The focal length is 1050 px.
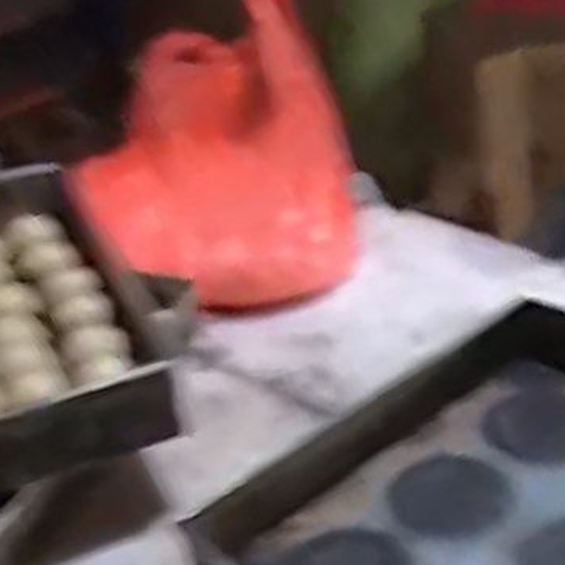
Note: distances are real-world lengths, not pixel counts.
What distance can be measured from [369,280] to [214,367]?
0.704ft

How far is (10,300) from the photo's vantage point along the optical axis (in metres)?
1.001

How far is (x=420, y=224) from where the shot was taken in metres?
1.204

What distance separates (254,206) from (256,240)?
0.074 metres

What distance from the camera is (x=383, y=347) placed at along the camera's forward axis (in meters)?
1.034

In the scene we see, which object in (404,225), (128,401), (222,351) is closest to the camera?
(128,401)

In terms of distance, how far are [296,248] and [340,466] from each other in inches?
11.98

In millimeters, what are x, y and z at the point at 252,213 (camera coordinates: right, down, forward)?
(-29, -73, 1145)

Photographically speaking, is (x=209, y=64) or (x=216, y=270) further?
(x=209, y=64)

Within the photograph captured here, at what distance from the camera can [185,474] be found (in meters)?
0.895

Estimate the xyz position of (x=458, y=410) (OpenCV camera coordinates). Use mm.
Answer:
(157, 115, 917)

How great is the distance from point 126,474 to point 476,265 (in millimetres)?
456

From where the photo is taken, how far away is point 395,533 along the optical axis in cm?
78.3

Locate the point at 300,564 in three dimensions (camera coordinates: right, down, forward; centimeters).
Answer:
(1.4, 21.2, 77.7)

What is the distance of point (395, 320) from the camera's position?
108.4cm

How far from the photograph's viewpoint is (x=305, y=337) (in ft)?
3.519

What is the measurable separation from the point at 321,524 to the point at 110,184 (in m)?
0.518

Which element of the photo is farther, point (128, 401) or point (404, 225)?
point (404, 225)

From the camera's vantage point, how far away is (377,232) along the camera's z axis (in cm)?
119.2

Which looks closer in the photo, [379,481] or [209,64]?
[379,481]

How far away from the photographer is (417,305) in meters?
1.085

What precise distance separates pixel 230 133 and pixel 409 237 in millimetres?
258

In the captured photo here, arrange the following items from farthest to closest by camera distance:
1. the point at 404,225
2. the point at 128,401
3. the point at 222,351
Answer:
1. the point at 404,225
2. the point at 222,351
3. the point at 128,401
